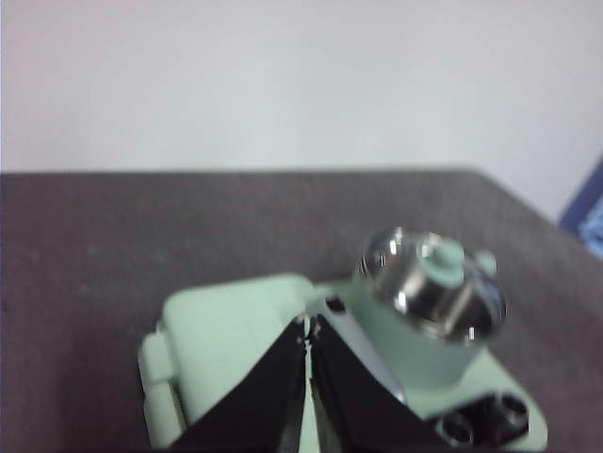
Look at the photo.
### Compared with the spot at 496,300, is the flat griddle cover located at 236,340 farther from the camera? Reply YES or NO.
NO

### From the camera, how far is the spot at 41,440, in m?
0.366 m

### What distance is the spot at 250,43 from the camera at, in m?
0.682 m

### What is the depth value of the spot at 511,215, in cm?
96.8 cm

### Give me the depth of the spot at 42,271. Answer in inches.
20.0 in

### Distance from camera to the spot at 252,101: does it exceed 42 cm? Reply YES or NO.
YES

